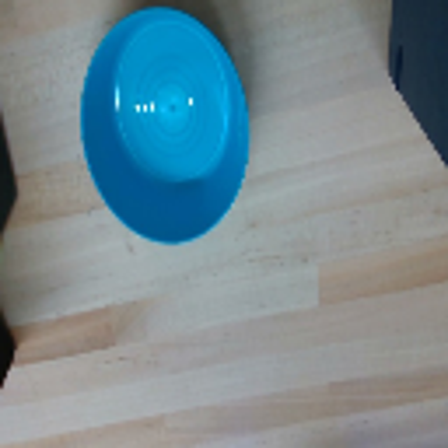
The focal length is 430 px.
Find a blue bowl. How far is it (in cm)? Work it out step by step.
Location: (166, 117)
Endpoints: (82, 126), (246, 126)
Size in pixels = 246 - 82 = 164 px
Physical size ≈ 12.1 cm
Distance = focal length × physical size / size in pixels = 430 × 12.1 / 164 = 31.7 cm
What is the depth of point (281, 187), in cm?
35.8
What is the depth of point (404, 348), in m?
0.416
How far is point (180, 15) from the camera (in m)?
0.308
